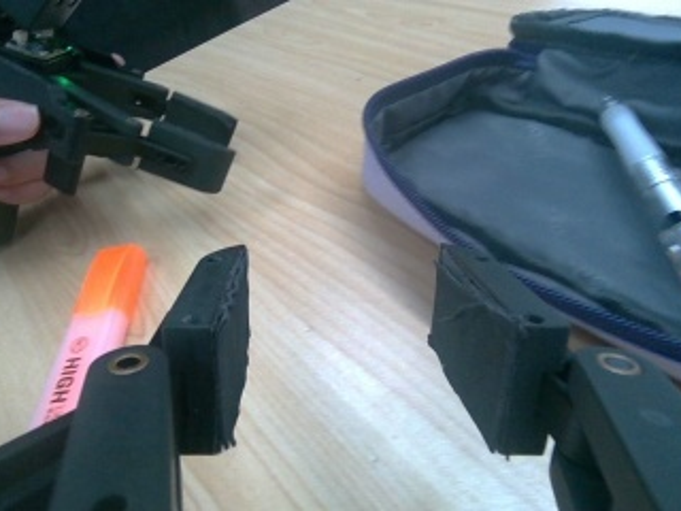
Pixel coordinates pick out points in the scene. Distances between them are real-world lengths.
### Measure the spot at column 586, row 356 to the spot at column 613, row 90, straight line.
206 millimetres

### Can you tell how far the spot at column 301, row 463 is from the camera?
148 millimetres

### Is the spot at column 613, row 90 or the spot at column 101, row 167 the nearer one?
The spot at column 613, row 90

### Camera-to-spot at column 284, row 105 range?
309 millimetres

### Kindly provide the distance between the spot at column 301, row 463 and the spot at column 73, row 45.
231 millimetres

### Compute the depth difference, the spot at column 73, row 45 minus the spot at column 343, row 490.
88 millimetres

### depth from camera for the spot at column 586, row 356
70 millimetres

